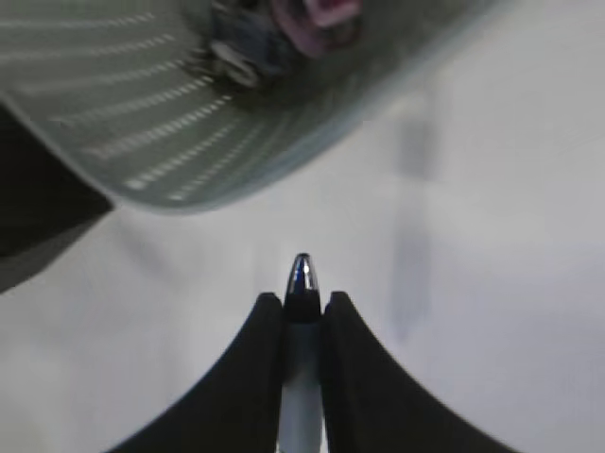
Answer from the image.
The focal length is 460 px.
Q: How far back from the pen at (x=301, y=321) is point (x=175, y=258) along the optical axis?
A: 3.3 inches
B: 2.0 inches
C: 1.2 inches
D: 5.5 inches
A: D: 5.5 inches
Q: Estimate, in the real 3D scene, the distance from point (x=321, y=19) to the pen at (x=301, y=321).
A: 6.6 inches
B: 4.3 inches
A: B: 4.3 inches
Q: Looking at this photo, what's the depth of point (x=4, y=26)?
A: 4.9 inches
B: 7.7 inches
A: A: 4.9 inches
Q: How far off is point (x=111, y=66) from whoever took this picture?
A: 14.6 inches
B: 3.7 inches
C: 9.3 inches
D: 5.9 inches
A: D: 5.9 inches
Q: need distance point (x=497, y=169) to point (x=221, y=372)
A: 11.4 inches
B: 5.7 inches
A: B: 5.7 inches
